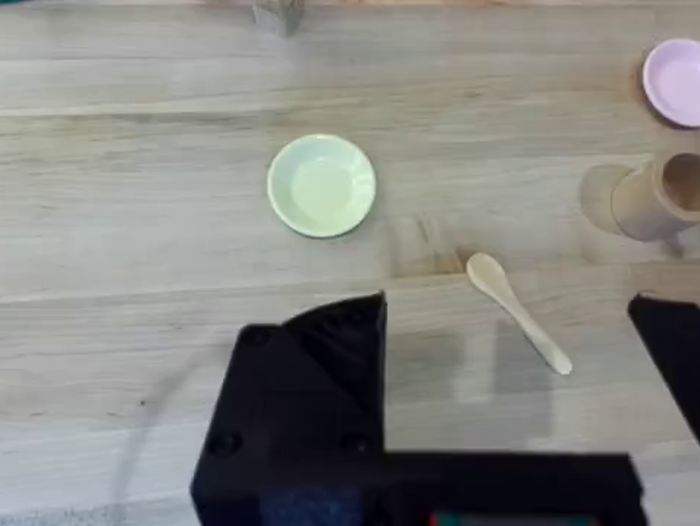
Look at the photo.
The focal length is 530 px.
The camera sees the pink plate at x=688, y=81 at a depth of 454 millimetres.
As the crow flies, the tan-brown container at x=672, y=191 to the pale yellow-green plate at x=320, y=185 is 268 millimetres.
